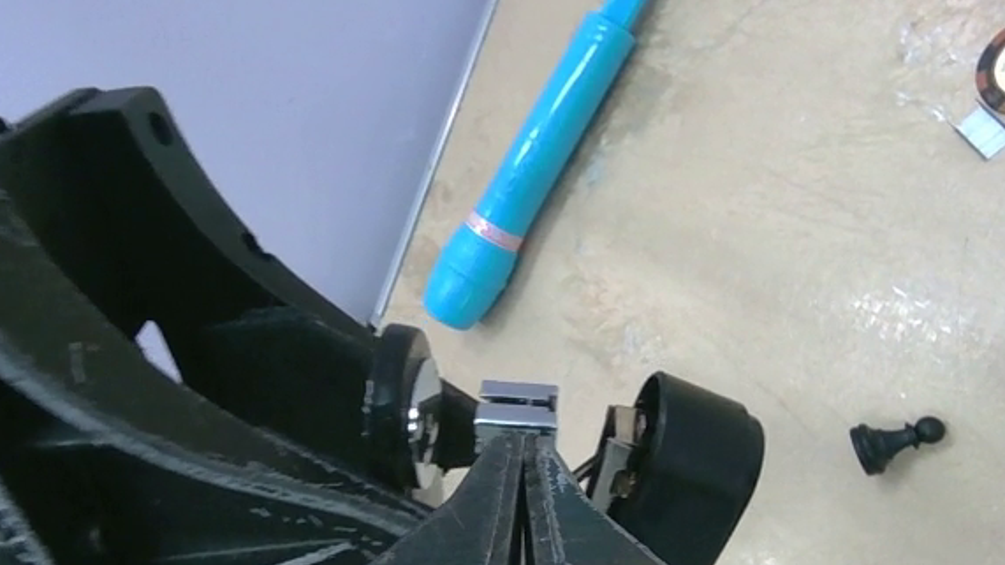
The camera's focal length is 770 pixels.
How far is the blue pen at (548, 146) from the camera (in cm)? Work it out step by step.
Actual size ≈ 3.4 cm
Edges: (519, 130), (571, 158)
Size in the image = √((571 − 519)² + (158 − 130)²) = 59 px
Distance = focal length × actual size ÷ size in the image = 770 × 3.4 ÷ 59 = 44.4 cm
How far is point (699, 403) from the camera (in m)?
0.158
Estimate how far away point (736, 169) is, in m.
0.378
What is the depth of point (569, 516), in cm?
10.0
